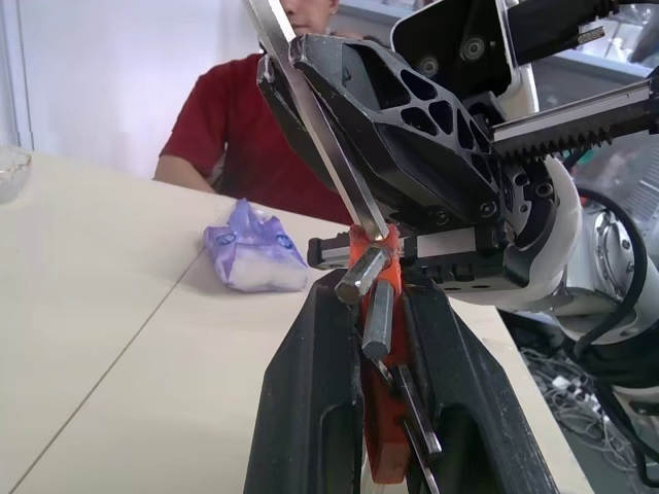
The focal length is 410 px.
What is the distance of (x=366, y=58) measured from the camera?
8.1 cm

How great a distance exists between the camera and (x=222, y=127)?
84.9 cm

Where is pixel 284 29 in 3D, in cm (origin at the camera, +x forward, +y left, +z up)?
(7.1, 0.8, 3.9)

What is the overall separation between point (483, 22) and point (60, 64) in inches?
39.83

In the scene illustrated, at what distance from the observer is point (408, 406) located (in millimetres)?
64

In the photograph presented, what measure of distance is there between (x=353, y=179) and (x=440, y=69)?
8.1 centimetres

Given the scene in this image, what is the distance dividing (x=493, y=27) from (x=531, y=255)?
74 mm

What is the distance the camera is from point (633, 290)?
210 mm

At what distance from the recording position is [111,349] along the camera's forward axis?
33.0 cm

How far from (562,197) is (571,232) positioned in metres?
0.012

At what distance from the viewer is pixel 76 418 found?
27.0cm

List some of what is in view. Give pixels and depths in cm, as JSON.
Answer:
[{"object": "loose hex key", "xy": [320, 124], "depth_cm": 7.8}, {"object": "holder", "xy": [387, 443], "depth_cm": 6.5}]

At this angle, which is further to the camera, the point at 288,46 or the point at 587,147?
the point at 587,147

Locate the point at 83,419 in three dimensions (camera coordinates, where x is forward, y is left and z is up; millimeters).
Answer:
(270, 166, -115)

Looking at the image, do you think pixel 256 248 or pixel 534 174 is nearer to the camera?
pixel 534 174

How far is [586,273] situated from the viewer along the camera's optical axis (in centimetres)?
20.5

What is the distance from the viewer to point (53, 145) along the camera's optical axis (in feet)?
2.965

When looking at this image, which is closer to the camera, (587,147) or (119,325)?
(587,147)
